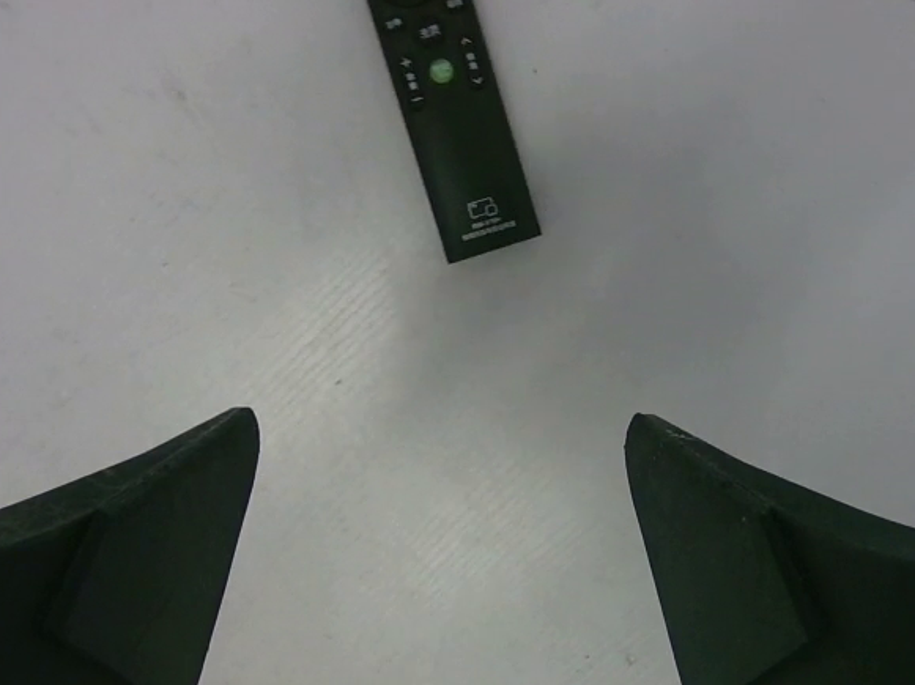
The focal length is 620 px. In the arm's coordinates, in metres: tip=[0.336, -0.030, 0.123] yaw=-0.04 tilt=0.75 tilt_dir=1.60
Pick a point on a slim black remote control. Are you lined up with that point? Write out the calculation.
Slim black remote control: at (421, 10)
Where the gripper would land if lowered vertically: (461, 357)
Gap right in the picture ≈ -0.016 m
Gap up in the picture ≈ 0.138 m
Picture right, in the arm's axes = (cos(yaw), sin(yaw)) = (cos(-0.04), sin(-0.04)) = (0.999, -0.040)
Picture up, in the arm's axes = (-sin(yaw), cos(yaw)) = (0.040, 0.999)
Move = gap right * picture right + gap up * picture up = -0.016 * (0.999, -0.040) + 0.138 * (0.040, 0.999) = (-0.010, 0.139) m
New position = tip + move = (0.336, -0.030) + (-0.010, 0.139) = (0.326, 0.109) m
Distance to move = sqrt((-0.010)^2 + 0.139^2) = 0.139 m
Lined up (within 0.02 m)? 0.139 >= 0.02, so no
